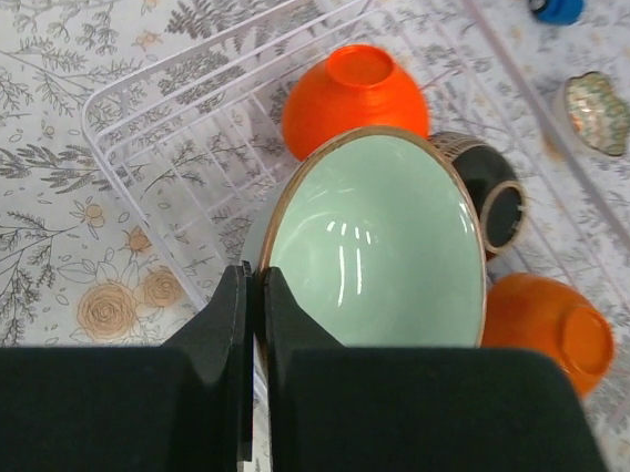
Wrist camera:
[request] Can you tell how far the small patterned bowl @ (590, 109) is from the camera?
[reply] 543 mm.
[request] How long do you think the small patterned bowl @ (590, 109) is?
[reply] 93 mm.
